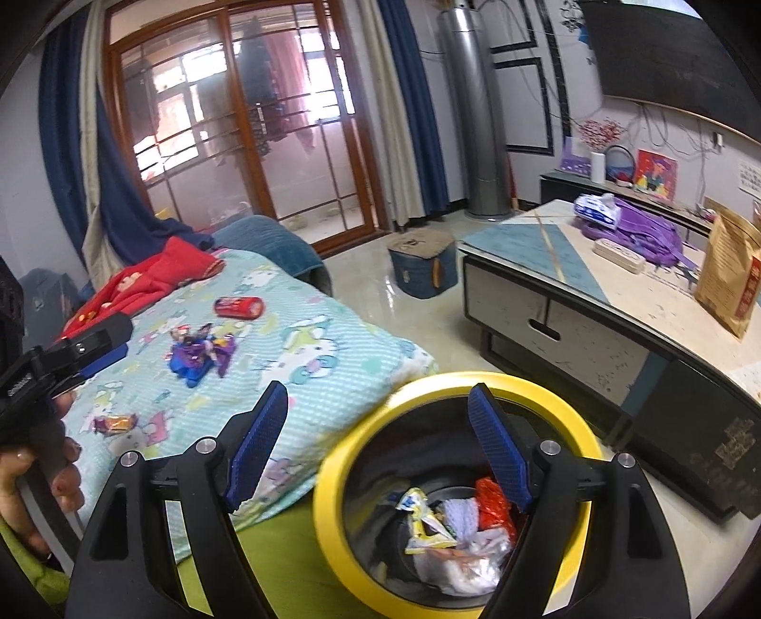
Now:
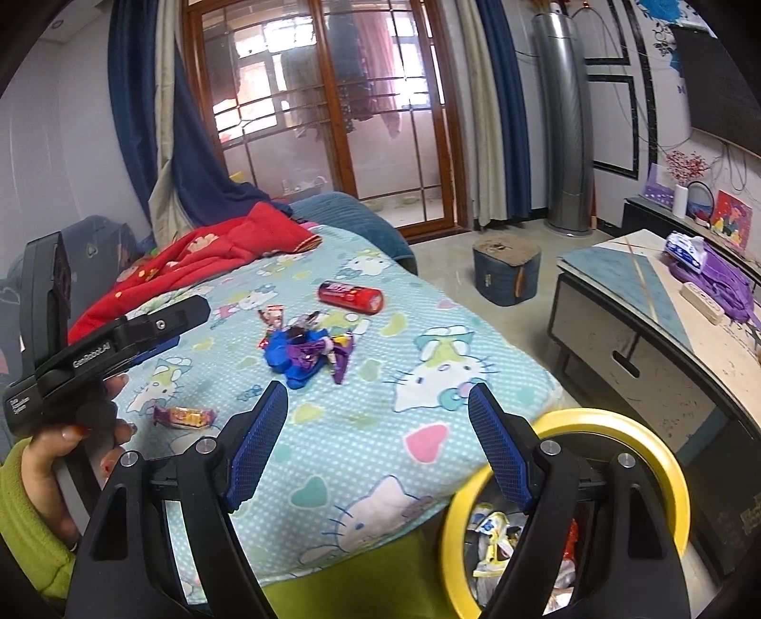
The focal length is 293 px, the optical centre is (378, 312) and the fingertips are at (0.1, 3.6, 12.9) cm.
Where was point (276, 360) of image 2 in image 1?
[176, 366]
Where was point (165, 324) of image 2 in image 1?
[85, 347]
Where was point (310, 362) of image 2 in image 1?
[197, 362]
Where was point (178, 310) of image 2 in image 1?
[97, 331]
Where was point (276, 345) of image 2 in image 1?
[176, 354]
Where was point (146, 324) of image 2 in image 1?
[66, 349]
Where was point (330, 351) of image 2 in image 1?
[211, 351]
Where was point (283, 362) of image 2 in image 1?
[181, 367]
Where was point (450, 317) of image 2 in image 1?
[315, 309]
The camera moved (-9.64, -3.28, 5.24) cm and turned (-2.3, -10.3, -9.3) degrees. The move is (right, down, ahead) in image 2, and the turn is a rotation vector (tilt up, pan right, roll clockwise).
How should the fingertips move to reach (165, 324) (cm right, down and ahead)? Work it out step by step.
In image 1: (85, 347)
Lens distortion: too large to triangulate
Depth ~ 12.9 cm
Right of the camera ~ -11.7 cm
Down from the camera ~ 0.6 cm
From the fingertips = (right, down, depth) - fingertips = (-11.7, 0.6, 12.9) - (0.1, 3.6, 12.9) = (-11.8, -3.0, 0.0) cm
Would closing now pinch that exact spot? no
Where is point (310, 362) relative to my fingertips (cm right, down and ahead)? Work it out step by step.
In image 1: (197, 362)
Lens distortion: too large to triangulate
Depth ~ 27.9 cm
Right of the camera ~ -6.7 cm
Down from the camera ~ 4.8 cm
From the fingertips = (right, down, depth) - fingertips = (-6.7, 4.8, 27.9) - (0.1, 3.6, 12.9) = (-6.8, 1.2, 15.0) cm
Would closing now pinch that exact spot? no
